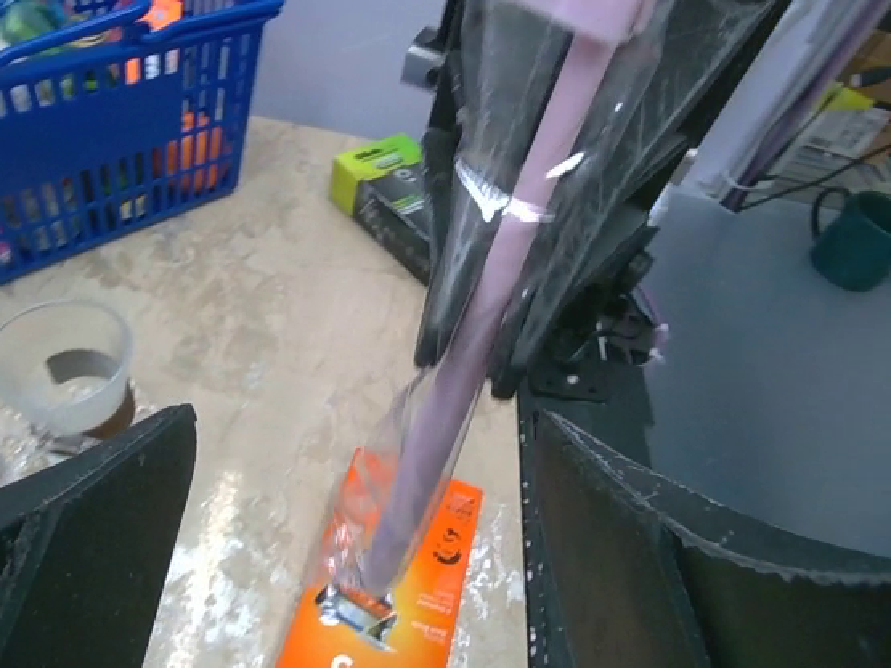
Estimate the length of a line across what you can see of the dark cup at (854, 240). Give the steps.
True size ≈ 11.2 cm
Endpoints: (854, 195), (854, 291)
Size in the image = 291 − 195 = 96 px
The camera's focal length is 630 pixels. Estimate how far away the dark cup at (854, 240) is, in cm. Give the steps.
Distance = focal length × true size / size in the image = 630 × 11.2 / 96 = 73.5 cm
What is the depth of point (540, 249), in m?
0.106
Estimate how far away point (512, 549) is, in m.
0.460
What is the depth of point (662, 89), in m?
0.106
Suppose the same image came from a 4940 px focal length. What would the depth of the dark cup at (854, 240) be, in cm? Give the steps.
Distance = focal length × true size / size in the image = 4940 × 11.2 / 96 = 576.3 cm
